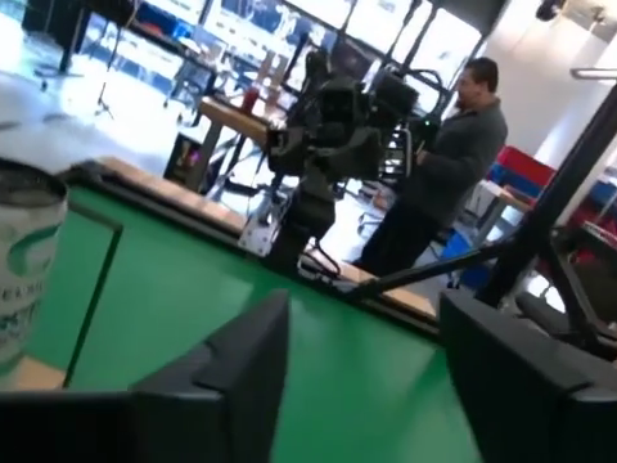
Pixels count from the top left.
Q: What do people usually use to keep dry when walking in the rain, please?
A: An umbrella or raincoat
Q: From the camera's viewpoint, is the point at (138, 223) closer in than the spot near (360, 373)?
A: no
Q: Estimate the real-world distance between the spot near (360, 373) and the table near (237, 120). Report lengths in metres. Number only.
A: 1.56
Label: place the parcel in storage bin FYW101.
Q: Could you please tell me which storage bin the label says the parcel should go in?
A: The parcel should go in storage bin FYW101.
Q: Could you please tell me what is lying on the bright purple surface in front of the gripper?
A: The surface is green, not purple.
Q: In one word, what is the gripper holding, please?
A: Nothing
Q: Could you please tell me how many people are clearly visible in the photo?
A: There is one person clearly visible.
